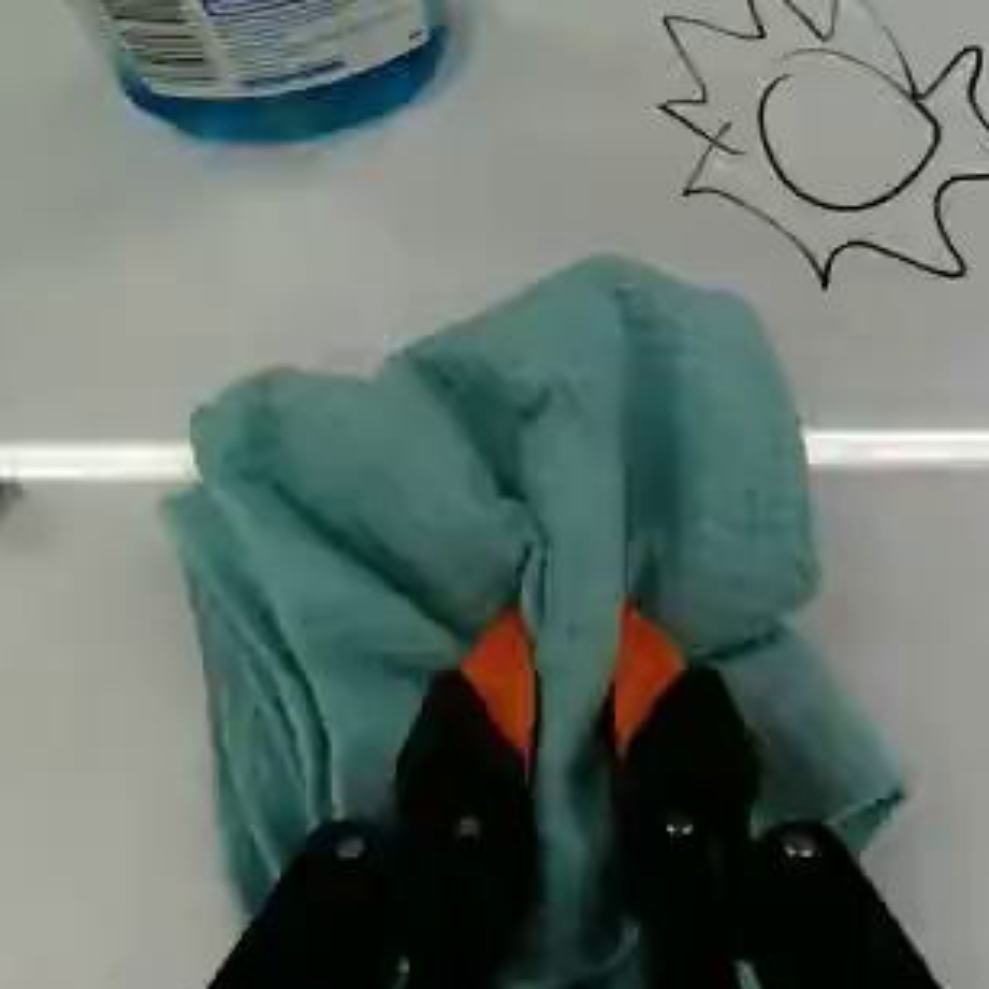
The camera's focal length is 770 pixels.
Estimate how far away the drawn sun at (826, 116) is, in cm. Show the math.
True size ≈ 12.1 cm
Opposite edges: (674, 14), (949, 199)
Size in pixels = √((949 - 674)² + (199 - 14)²) = 331 px
Depth = focal length × true size / size in pixels = 770 × 12.1 / 331 = 28.1 cm
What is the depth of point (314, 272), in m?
0.251
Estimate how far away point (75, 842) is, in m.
0.199
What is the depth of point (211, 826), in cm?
19.9
